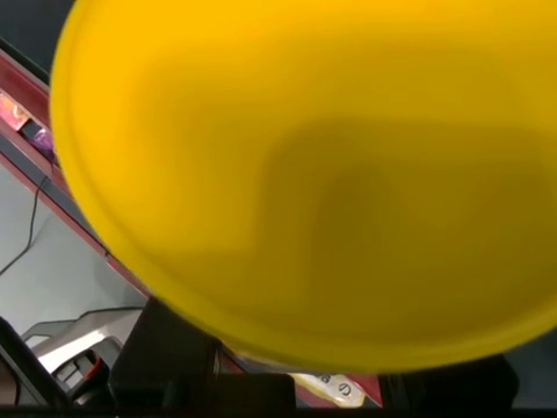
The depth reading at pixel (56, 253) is 118.7 centimeters.
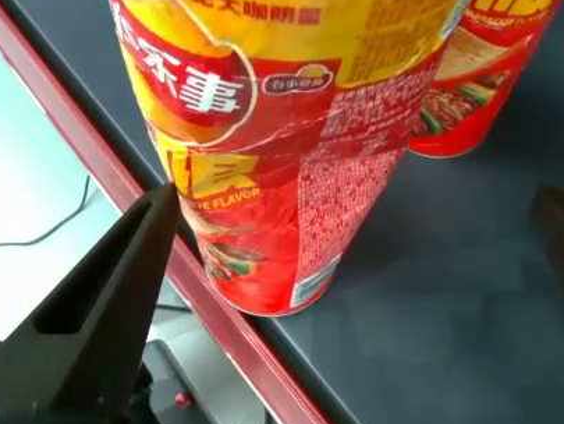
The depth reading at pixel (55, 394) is 6.8 centimeters.
